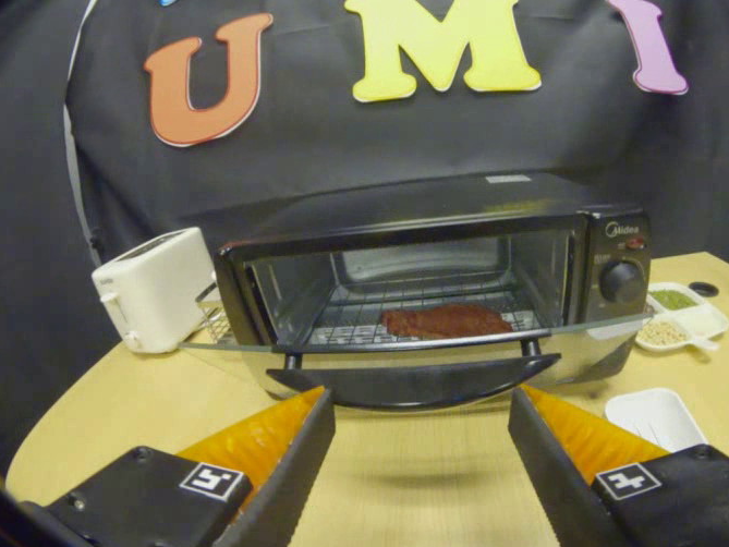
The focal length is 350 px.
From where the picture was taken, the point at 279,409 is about 132 mm away.
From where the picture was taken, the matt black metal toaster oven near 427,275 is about 478 mm away.
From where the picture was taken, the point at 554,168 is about 546 mm away.
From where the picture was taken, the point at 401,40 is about 500 mm away.
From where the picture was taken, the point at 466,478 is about 217 mm away.
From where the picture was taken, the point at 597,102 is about 476 mm away.
